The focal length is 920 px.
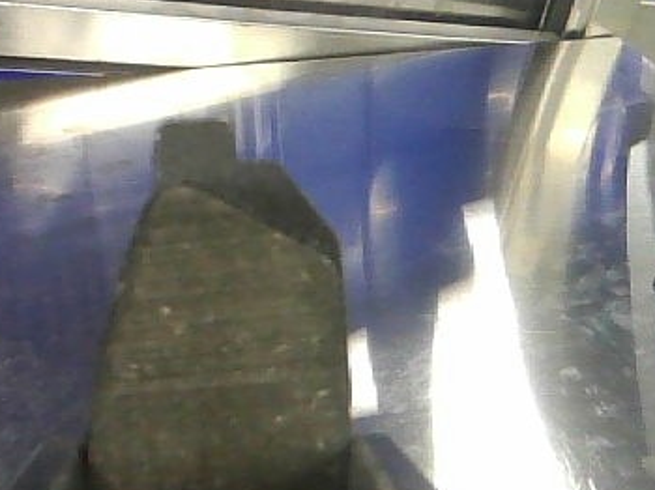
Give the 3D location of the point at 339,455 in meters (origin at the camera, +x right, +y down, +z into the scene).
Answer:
(0.001, 0.026, 0.114)

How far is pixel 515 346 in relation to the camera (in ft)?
1.661

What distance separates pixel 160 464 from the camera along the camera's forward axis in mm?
109

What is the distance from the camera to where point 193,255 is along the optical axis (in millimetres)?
115

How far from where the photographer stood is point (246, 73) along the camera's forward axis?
2.327 feet

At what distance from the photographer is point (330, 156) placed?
0.630 meters

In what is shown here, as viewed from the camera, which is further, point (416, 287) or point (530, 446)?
point (416, 287)

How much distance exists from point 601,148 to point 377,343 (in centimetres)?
29.1

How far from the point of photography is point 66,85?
657 mm

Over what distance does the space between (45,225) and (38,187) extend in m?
0.039

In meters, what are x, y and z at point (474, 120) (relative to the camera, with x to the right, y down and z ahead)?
(0.107, -0.092, 0.700)

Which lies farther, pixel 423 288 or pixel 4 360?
pixel 423 288

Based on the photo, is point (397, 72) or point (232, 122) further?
point (397, 72)

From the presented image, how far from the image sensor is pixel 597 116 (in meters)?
0.733

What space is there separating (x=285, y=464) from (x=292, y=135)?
21.41 inches

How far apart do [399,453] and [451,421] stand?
1.144 feet

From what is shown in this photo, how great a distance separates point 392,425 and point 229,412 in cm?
34.2

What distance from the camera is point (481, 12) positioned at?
84.2cm

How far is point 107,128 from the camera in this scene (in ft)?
2.022

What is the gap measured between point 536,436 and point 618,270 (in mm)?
161

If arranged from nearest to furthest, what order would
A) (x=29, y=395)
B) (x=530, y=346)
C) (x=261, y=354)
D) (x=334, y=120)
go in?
(x=261, y=354) < (x=29, y=395) < (x=530, y=346) < (x=334, y=120)

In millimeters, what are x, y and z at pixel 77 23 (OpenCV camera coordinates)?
(-177, -158, 646)

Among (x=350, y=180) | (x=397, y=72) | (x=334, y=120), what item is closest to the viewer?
(x=350, y=180)
